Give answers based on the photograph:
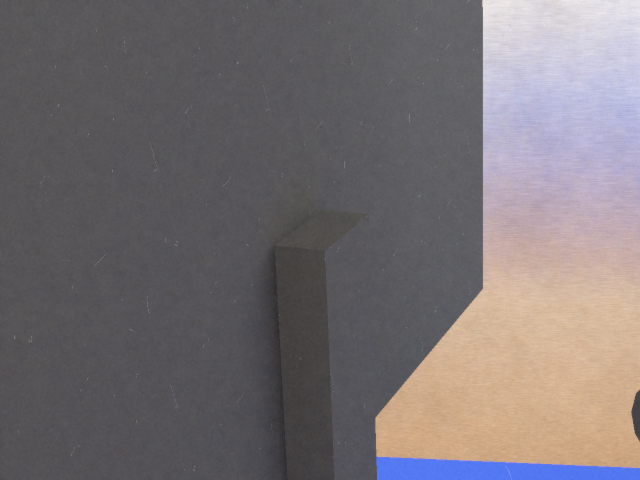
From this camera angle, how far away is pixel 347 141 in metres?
0.693

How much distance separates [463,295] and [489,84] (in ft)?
1.299

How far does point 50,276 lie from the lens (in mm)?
456

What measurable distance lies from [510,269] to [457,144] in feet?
1.528

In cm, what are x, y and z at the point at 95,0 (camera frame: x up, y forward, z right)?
(8.2, 46.6, -7.7)

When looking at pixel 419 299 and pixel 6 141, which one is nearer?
pixel 6 141

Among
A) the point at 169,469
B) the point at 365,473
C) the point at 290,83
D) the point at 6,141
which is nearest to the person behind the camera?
the point at 6,141

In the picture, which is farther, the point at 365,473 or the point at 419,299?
the point at 419,299

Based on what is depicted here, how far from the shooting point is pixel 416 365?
83.2 cm

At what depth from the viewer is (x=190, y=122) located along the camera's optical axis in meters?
0.537

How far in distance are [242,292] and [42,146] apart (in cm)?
16.9

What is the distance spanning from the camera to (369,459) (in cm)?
68.9

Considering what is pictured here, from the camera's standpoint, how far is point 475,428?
1.376 m

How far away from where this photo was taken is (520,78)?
125.2 centimetres

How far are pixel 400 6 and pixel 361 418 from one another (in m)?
0.231

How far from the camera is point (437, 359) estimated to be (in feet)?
4.457

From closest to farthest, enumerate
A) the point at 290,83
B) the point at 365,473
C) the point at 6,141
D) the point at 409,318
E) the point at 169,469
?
the point at 6,141 < the point at 169,469 < the point at 290,83 < the point at 365,473 < the point at 409,318

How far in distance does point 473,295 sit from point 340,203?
0.267 metres

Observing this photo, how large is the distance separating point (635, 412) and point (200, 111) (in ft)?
1.162

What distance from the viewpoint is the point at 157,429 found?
1.755ft

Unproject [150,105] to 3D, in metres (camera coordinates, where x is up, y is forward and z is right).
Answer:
(0.050, 0.507, -0.063)

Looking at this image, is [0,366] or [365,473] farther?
[365,473]

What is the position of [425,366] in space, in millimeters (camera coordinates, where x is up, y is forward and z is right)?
(-127, 1363, 106)
